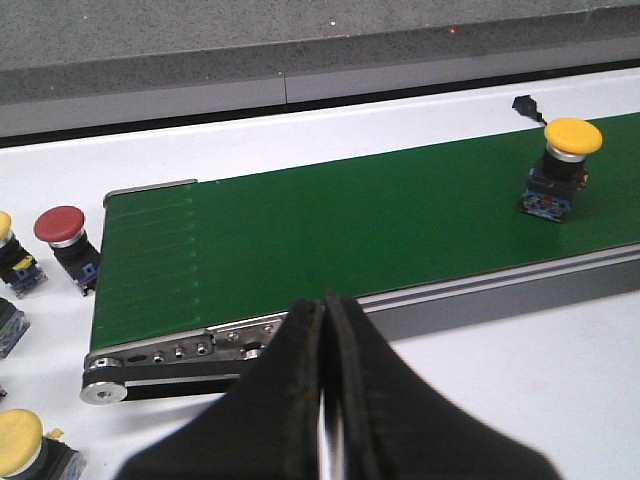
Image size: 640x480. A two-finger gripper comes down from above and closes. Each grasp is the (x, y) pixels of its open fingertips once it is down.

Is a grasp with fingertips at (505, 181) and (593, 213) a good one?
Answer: No

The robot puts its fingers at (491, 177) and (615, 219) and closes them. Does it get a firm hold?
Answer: No

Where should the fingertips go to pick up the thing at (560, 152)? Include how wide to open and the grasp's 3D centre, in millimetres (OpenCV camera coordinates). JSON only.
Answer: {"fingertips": [[520, 152], [603, 178]], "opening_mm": 60, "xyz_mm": [181, -40, 373]}

